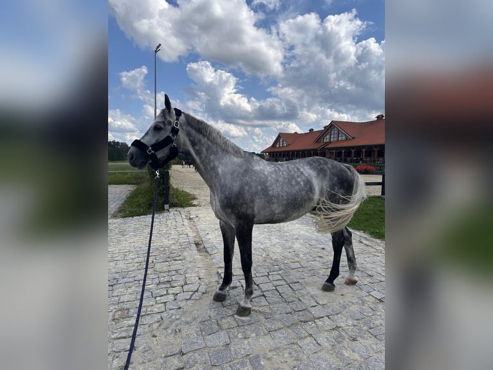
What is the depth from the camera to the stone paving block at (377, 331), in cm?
258.2
